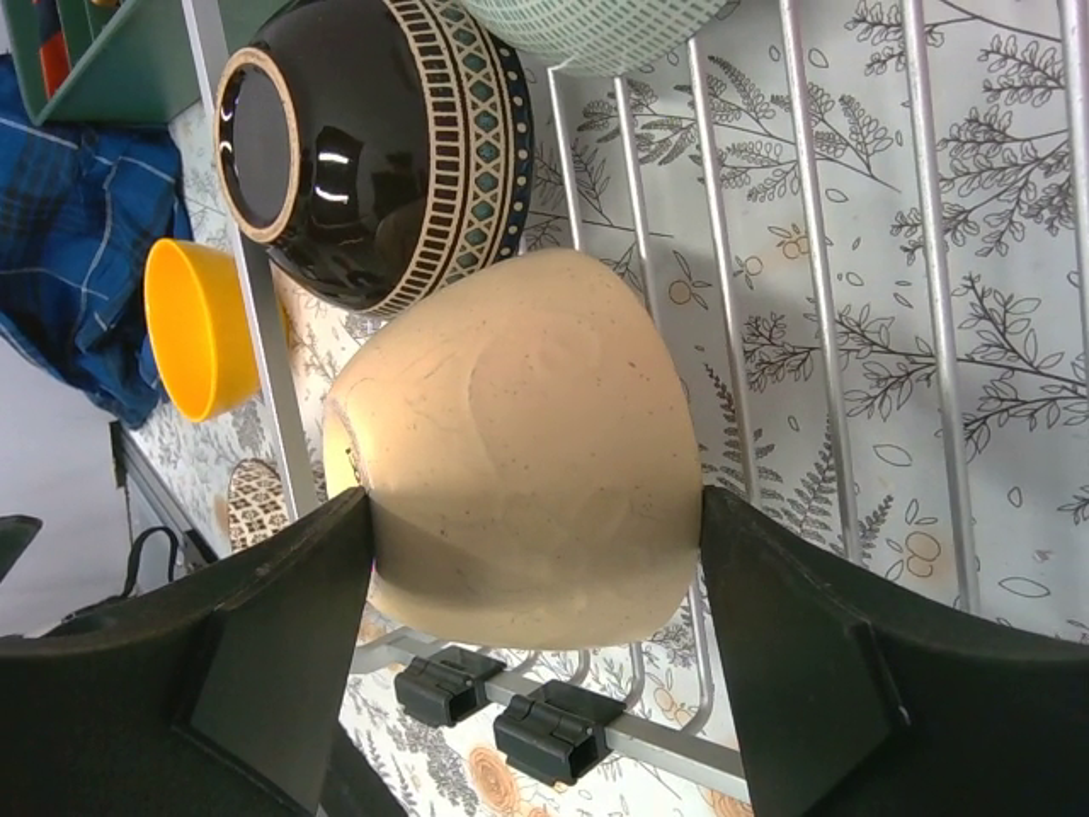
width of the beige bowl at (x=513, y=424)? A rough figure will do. Somewhere near 7 centimeters.
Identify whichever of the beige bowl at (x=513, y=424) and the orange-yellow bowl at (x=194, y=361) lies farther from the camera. The orange-yellow bowl, it's more distant.
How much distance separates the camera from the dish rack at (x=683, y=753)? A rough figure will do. It's about 17 centimeters away.
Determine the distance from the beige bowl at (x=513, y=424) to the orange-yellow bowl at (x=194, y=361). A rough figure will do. It's about 39 centimeters.
